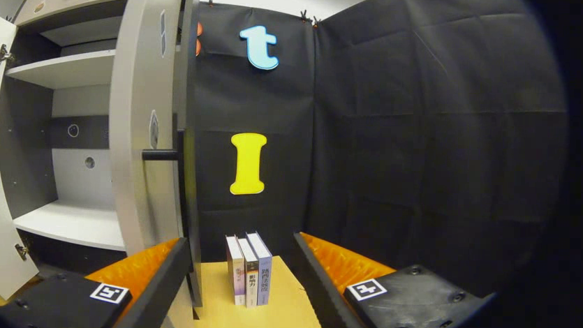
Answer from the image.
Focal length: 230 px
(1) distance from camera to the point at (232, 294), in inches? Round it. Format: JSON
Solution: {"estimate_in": 24}
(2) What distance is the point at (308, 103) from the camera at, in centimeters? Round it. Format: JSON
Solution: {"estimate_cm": 114}
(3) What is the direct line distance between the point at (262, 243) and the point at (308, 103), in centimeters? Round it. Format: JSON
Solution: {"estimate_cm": 83}
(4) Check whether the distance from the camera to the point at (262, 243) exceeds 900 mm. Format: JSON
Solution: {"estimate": false}
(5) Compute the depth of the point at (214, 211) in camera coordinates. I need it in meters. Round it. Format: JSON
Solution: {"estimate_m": 1.00}
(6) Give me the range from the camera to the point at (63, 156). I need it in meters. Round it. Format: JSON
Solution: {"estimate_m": 0.45}
